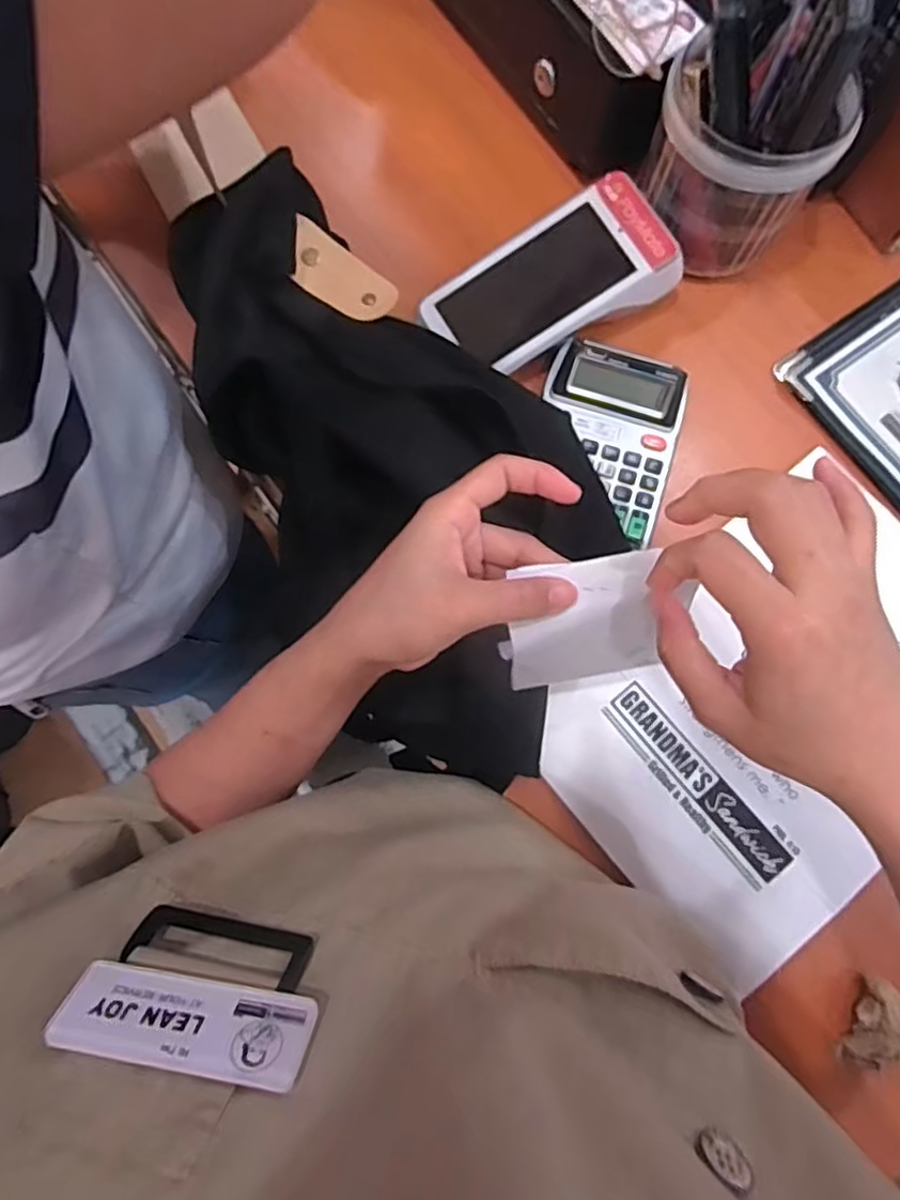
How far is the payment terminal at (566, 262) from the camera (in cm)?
46.4
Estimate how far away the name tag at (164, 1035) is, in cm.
20.4
